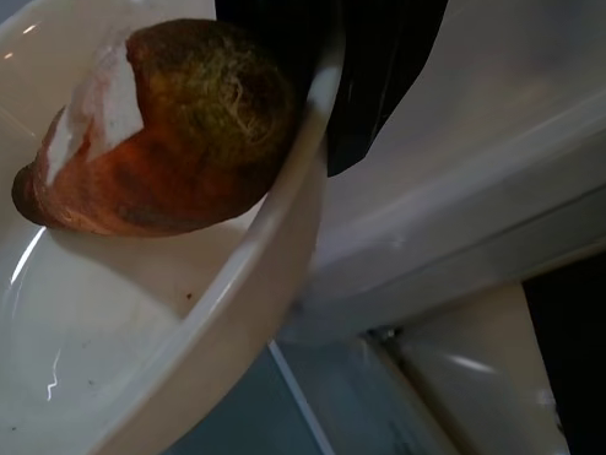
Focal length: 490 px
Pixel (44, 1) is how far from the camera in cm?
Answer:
13.9cm.
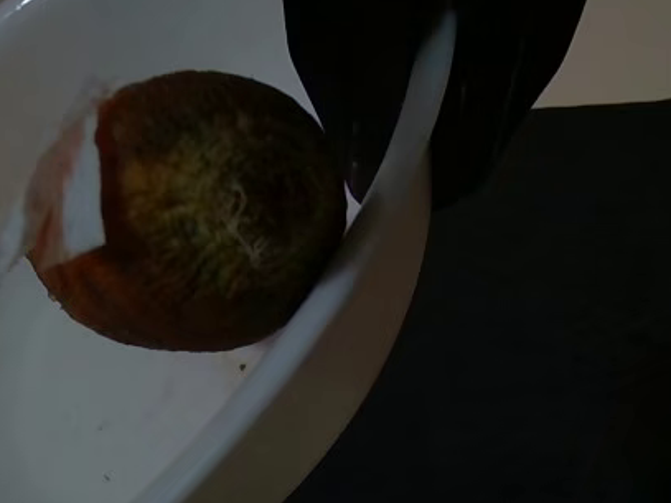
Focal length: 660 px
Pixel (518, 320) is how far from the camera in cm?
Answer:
48.9cm.
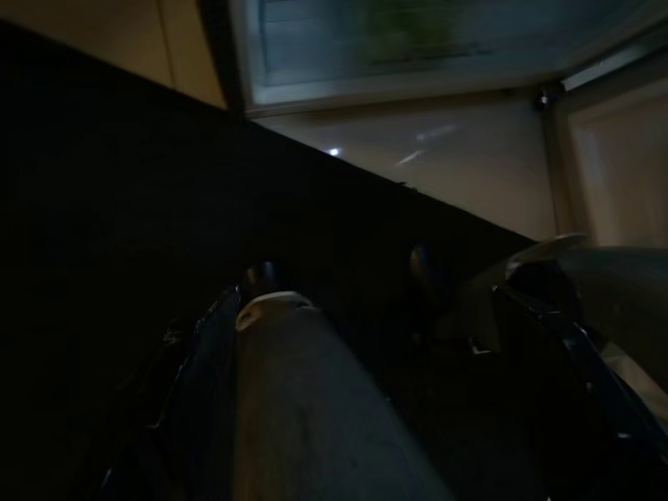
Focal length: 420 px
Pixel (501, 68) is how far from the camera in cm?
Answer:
60.2cm.
